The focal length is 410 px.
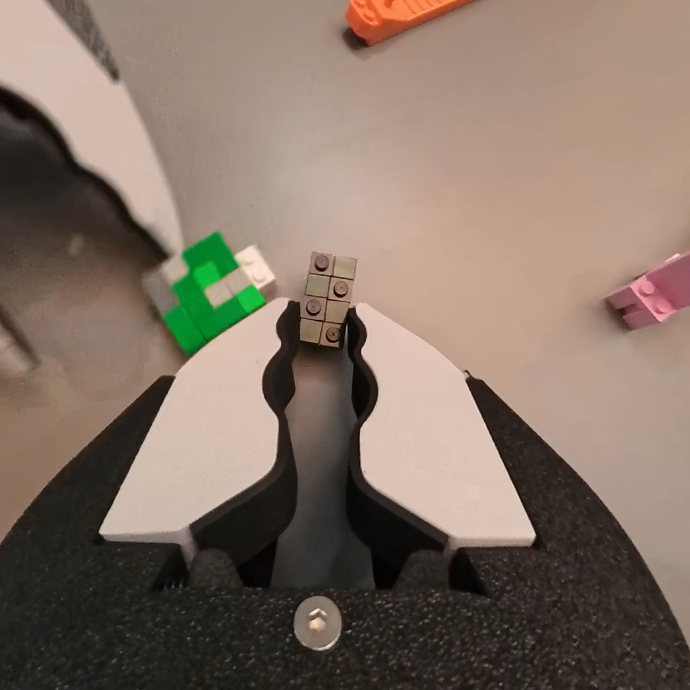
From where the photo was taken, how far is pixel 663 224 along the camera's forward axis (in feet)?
0.578

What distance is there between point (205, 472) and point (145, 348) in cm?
9.6

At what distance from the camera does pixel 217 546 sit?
0.212 feet

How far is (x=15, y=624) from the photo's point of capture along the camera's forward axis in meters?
0.051

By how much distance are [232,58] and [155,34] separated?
0.038 meters

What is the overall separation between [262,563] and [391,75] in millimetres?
204

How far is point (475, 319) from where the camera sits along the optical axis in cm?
16.2

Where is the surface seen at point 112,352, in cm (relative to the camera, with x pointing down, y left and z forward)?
(0.3, 8.7, 14.9)

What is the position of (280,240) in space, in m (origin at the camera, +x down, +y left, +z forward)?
(-0.042, 0.027, 0.163)

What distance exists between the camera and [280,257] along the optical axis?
0.161 m

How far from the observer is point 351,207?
168mm

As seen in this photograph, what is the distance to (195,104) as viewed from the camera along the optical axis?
17.3cm

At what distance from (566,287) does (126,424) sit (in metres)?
0.161

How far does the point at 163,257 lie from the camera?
0.517 feet

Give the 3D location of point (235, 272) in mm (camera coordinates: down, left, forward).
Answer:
(-26, 39, 142)

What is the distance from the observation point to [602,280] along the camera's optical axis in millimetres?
169

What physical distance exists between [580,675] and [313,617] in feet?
0.099

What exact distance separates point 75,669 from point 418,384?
0.238 feet
